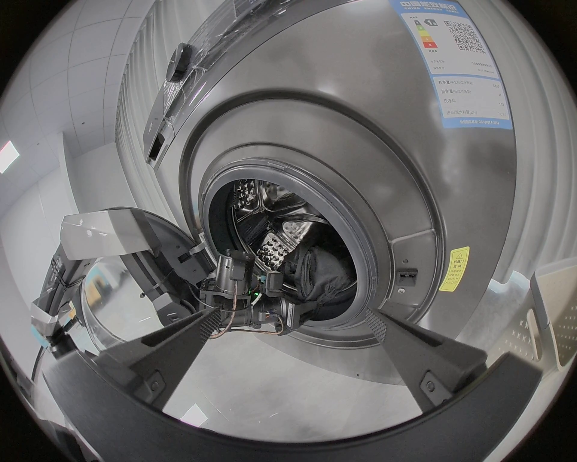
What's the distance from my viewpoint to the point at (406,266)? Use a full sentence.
The range from the camera to the point at (406,266) is 13.2 centimetres.
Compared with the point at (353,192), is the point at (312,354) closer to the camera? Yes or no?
no
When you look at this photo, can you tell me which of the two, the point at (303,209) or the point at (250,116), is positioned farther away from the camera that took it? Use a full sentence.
Between the point at (250,116) and the point at (303,209), the one that lies farther from the camera is the point at (303,209).
